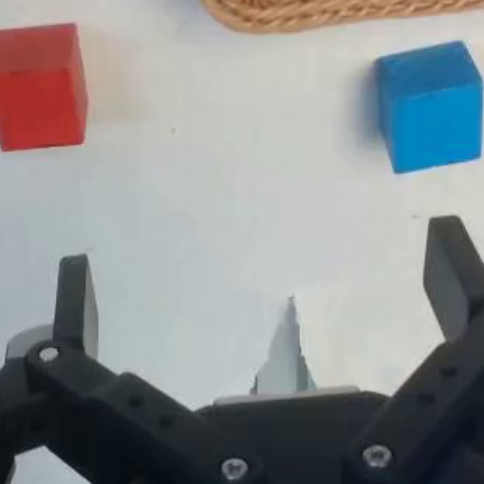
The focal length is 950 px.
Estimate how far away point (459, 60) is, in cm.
53.7
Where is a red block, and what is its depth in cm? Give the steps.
Position in the image: (35, 75)
Edges: (30, 28), (41, 146)
Size in the image = sqrt((41 - 30)^2 + (146 - 28)^2) = 119 px
Physical size: about 6.5 cm
Distance = focal length * physical size / size in the image = 950 * 6.5 / 119 = 51.9 cm
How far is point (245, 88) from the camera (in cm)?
57.5
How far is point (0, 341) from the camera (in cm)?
73.4
